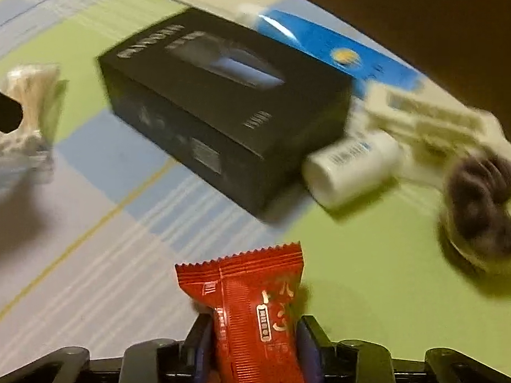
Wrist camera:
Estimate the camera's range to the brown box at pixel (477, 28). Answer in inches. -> ~8.1 inches
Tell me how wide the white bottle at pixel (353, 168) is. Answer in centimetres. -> ~3.0 centimetres
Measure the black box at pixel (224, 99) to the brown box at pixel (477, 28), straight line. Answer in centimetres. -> ~16.6 centimetres
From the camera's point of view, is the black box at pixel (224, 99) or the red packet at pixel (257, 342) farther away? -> the black box
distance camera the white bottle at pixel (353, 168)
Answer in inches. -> ~7.6 inches
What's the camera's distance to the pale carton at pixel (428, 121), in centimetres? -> ~20.6 centimetres
